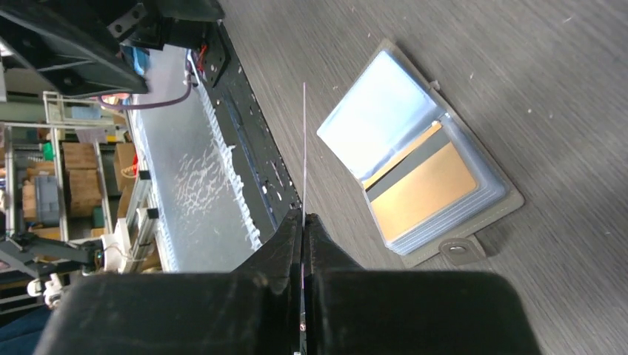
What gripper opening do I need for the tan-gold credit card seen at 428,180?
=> 0.049 m
